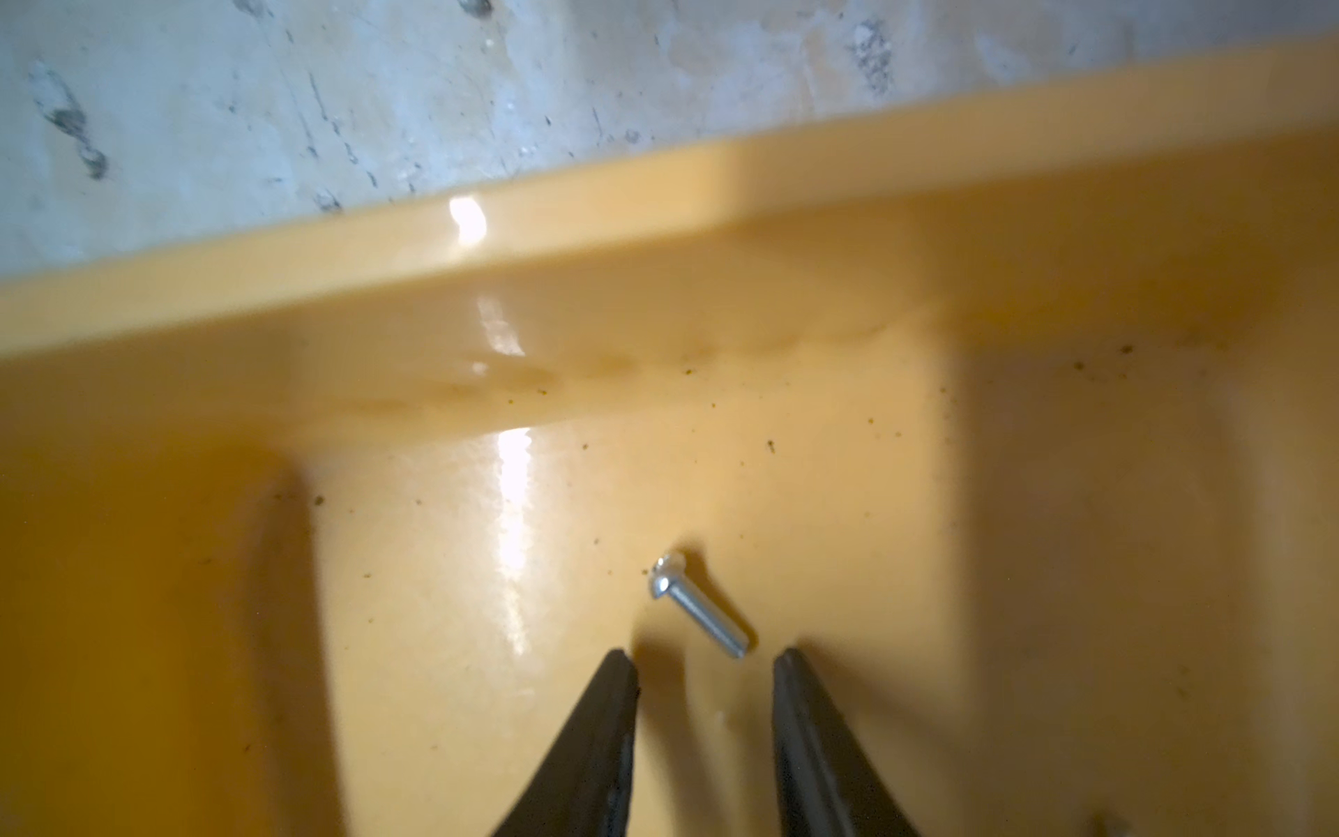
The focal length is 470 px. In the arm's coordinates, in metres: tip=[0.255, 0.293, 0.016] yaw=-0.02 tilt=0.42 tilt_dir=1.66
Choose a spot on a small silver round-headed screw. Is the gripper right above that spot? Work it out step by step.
Small silver round-headed screw: pixel (699, 613)
Going straight down, the gripper lands at: (680, 669)
Error right in the image ≈ 0.004 m
Error up in the image ≈ 0.013 m
Image right, in the arm's axes = (cos(yaw), sin(yaw)) = (cos(-0.02), sin(-0.02)) = (1.000, -0.020)
Image up, in the arm's axes = (-sin(yaw), cos(yaw)) = (0.020, 1.000)
Move = error right × image right + error up × image up = 0.004 × (1.000, -0.020) + 0.013 × (0.020, 1.000) = (0.004, 0.013) m
Goal = tip + move = (0.255, 0.293) + (0.004, 0.013) = (0.259, 0.306) m
Length of the move = √(0.004² + 0.013²) = 0.014 m
Lined up (within 0.02 m)? 0.014 < 0.02, so yes
